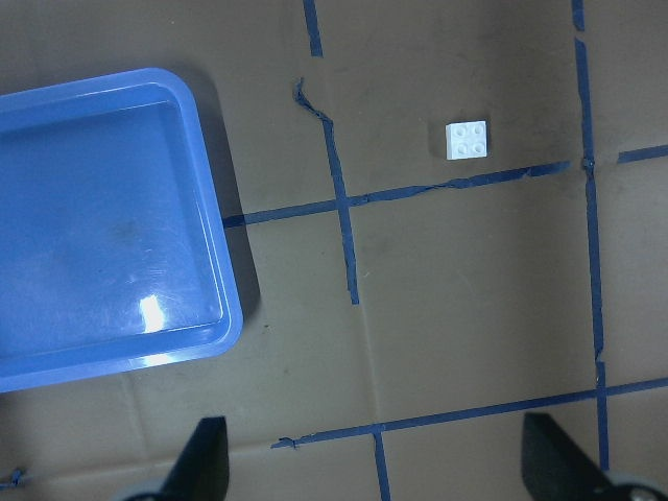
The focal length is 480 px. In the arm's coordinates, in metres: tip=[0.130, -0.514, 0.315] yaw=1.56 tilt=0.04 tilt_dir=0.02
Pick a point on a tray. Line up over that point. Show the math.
Tray: pixel (215, 210)
Where the gripper would land: (349, 268)
Gap right in the image ≈ -0.120 m
Gap up in the image ≈ 0.060 m
Image right, in the arm's axes = (cos(yaw), sin(yaw)) = (cos(1.56), sin(1.56)) = (0.011, 1.000)
Image up, in the arm's axes = (-sin(yaw), cos(yaw)) = (-1.000, 0.011)
Move = gap right × image right + gap up × image up = -0.120 × (0.011, 1.000) + 0.060 × (-1.000, 0.011) = (-0.061, -0.119) m
Goal = tip + move = (0.130, -0.514) + (-0.061, -0.119) = (0.069, -0.633) m
Length of the move = √((-0.061)² + (-0.119)²) = 0.134 m
Lined up before moving (within 0.02 m)? 0.134 ≥ 0.02, so no
